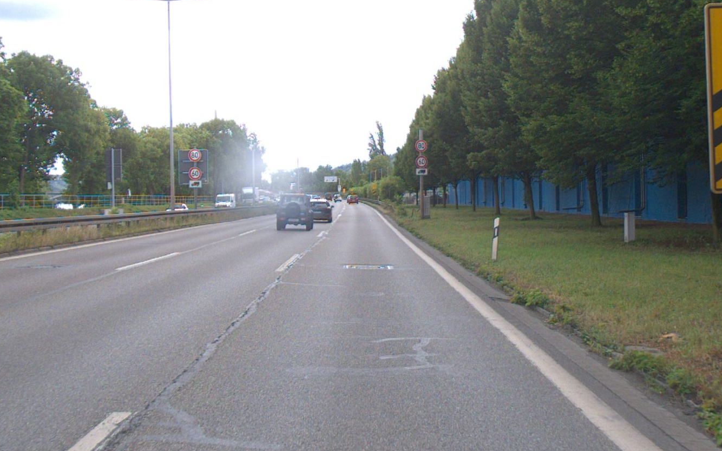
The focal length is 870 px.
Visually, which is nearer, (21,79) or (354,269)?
(354,269)

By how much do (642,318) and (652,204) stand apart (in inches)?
1446

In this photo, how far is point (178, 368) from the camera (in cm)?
796

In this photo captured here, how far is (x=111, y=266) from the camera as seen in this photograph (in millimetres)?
19514

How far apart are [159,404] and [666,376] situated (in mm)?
4304

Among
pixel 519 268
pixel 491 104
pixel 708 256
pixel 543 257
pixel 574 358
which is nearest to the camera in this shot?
pixel 574 358

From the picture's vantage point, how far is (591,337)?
9.91 metres

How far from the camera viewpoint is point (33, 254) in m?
23.3

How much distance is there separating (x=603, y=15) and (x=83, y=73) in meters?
63.7

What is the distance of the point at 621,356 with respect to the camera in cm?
882

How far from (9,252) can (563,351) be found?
17072 mm

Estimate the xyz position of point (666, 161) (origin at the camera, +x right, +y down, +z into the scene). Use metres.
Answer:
(7.80, -1.54, 22.09)

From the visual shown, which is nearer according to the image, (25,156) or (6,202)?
(25,156)

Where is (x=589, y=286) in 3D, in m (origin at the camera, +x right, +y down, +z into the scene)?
(3.72, 0.95, 14.19)

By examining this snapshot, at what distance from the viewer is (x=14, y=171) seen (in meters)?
74.4

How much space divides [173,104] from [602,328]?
38468mm

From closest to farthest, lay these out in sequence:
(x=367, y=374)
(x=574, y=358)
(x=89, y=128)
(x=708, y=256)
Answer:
(x=367, y=374) < (x=574, y=358) < (x=708, y=256) < (x=89, y=128)

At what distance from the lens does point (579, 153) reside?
23279 mm

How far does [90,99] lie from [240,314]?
2865 inches

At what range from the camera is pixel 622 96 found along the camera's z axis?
21556 mm

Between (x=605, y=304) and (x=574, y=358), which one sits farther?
(x=605, y=304)

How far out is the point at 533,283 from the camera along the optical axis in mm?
15578

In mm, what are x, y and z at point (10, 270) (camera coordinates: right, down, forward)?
(-7152, 869, 18043)
